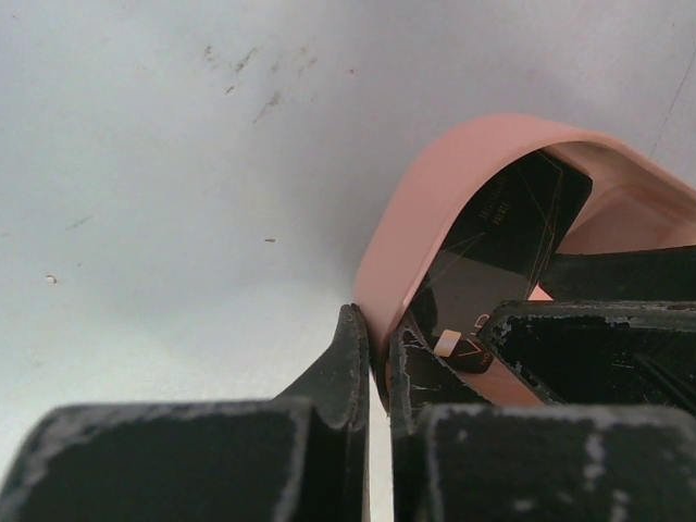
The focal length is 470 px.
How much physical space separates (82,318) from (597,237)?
0.565ft

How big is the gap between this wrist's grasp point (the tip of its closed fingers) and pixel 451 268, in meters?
0.029

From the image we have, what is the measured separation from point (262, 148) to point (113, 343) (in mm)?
74

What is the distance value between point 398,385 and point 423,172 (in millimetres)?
63

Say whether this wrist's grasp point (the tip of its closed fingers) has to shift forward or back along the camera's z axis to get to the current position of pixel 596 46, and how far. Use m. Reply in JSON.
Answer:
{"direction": "forward", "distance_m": 0.040}

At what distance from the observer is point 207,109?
0.143 meters

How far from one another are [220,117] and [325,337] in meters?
0.080

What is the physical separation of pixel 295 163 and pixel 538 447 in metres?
0.135

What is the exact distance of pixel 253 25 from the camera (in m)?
0.143

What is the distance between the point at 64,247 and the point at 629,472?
146mm

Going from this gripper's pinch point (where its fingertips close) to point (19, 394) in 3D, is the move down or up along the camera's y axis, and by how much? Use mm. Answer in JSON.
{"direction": "down", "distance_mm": 19}

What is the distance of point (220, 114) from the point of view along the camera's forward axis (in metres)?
0.144

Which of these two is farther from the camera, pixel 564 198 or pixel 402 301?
pixel 564 198

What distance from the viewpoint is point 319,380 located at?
89 mm

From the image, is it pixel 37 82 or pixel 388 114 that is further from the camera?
pixel 388 114

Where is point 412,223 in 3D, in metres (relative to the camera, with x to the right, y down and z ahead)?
(0.017, -0.010, 0.121)

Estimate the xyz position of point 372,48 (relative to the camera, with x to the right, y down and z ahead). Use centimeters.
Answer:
(0.8, -7.2, 15.7)

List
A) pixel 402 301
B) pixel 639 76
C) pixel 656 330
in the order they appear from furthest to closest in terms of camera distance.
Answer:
pixel 639 76
pixel 402 301
pixel 656 330

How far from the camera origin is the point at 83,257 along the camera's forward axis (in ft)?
0.454

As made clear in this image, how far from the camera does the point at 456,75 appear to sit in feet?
0.555

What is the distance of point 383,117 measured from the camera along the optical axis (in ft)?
0.532

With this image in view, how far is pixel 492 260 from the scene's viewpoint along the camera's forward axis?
0.160 m

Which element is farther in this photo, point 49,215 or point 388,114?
point 388,114

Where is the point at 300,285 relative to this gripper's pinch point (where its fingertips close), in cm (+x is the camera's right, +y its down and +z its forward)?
(-2.8, -1.0, 1.3)

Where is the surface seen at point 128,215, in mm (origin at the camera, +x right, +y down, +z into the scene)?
(-63, -13, 141)

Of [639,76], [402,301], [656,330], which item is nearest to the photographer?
[656,330]

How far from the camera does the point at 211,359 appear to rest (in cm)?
15.5
